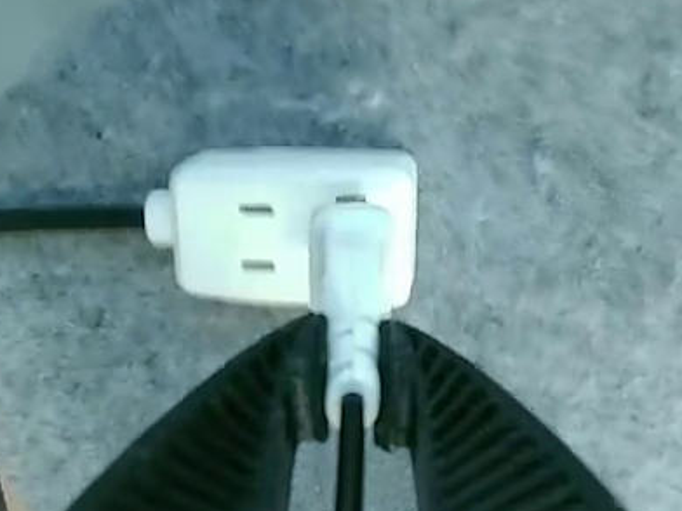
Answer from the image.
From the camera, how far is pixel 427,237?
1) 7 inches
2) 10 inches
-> 1) 7 inches
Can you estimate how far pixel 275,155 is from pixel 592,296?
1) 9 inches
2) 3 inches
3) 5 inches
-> 2) 3 inches
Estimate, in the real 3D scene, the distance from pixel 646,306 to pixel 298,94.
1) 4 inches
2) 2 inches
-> 1) 4 inches
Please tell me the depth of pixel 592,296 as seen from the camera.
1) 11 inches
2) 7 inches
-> 2) 7 inches
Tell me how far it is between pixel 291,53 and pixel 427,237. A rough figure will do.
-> 2 inches.
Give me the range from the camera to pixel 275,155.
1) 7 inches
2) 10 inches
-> 1) 7 inches
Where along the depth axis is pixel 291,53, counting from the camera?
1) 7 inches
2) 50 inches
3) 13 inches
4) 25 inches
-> 1) 7 inches
